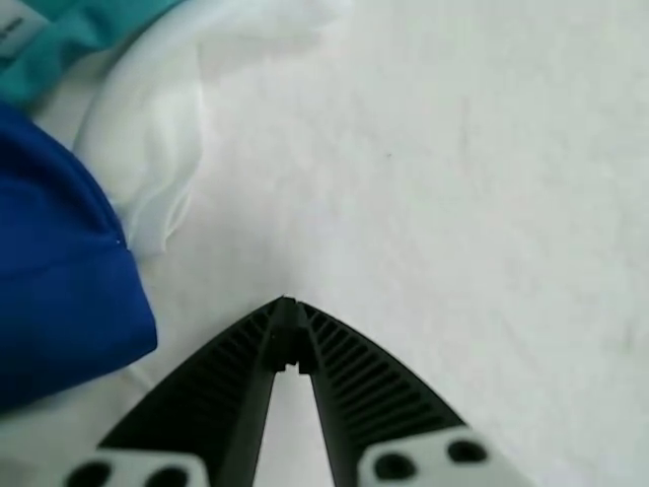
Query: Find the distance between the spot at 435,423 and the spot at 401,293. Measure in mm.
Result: 63 millimetres
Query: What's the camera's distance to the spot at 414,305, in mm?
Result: Its depth is about 147 millimetres.
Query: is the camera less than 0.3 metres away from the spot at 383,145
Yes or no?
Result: yes
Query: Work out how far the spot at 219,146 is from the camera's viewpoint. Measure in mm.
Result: Its depth is about 141 millimetres.
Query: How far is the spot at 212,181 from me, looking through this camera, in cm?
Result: Approximately 14.2 centimetres.
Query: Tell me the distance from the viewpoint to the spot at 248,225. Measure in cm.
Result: Approximately 14.4 centimetres.
